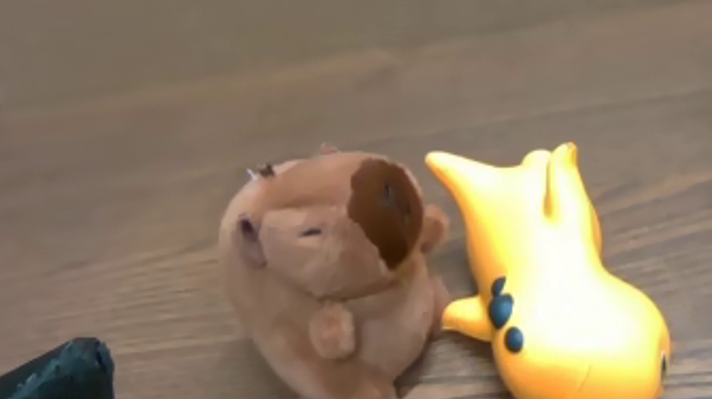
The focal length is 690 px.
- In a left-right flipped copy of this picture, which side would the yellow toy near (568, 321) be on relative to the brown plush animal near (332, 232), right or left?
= left
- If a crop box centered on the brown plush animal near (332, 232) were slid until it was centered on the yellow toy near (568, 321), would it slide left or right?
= right
